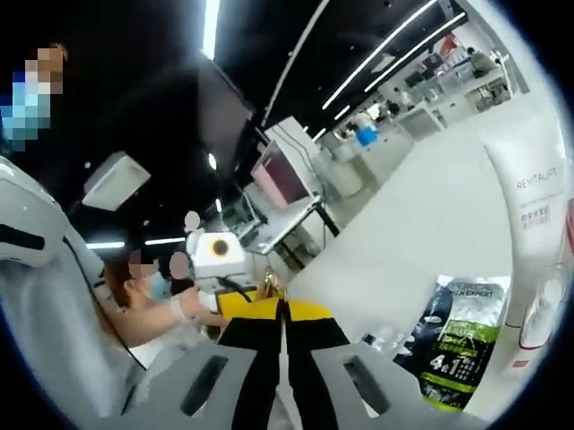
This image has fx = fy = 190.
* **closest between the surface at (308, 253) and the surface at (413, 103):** surface at (308, 253)
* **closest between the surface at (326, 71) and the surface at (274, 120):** surface at (326, 71)
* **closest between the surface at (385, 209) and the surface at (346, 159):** surface at (385, 209)
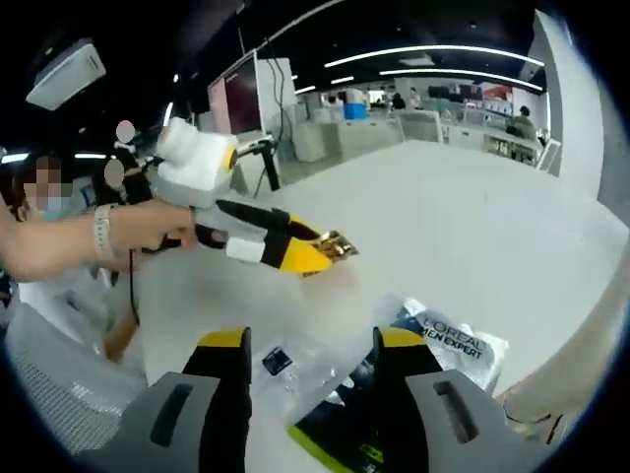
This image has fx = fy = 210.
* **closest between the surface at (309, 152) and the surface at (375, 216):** surface at (375, 216)
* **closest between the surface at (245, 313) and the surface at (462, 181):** surface at (245, 313)
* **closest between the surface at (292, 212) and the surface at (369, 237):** surface at (369, 237)
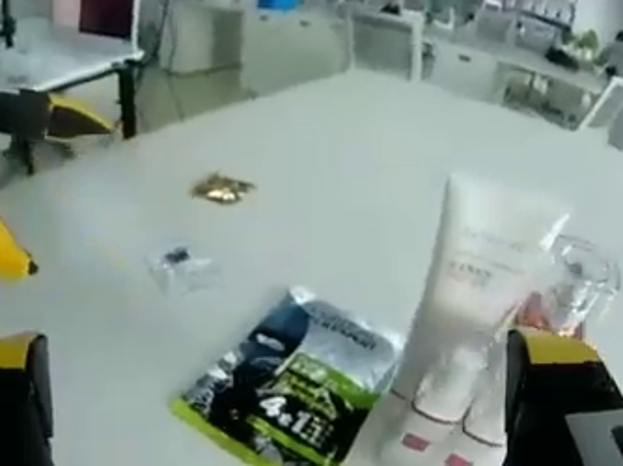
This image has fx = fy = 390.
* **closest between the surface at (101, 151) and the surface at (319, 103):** surface at (101, 151)
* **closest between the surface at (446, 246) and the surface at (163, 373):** surface at (446, 246)
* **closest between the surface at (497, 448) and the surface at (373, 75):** surface at (497, 448)
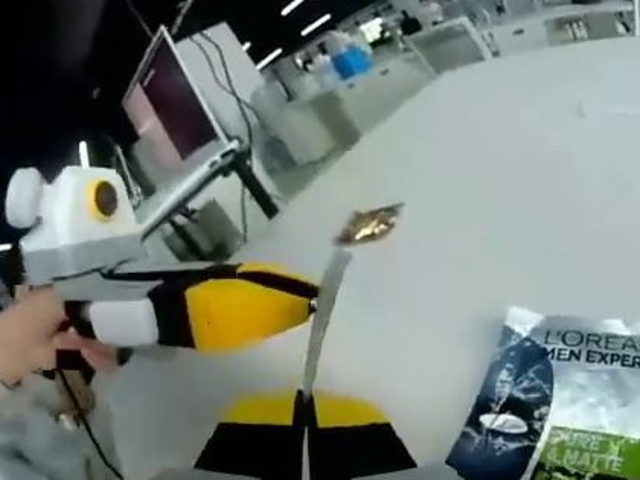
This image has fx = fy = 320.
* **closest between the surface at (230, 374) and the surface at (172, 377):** surface at (230, 374)
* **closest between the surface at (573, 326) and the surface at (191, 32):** surface at (573, 326)
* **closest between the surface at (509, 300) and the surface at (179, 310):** surface at (179, 310)
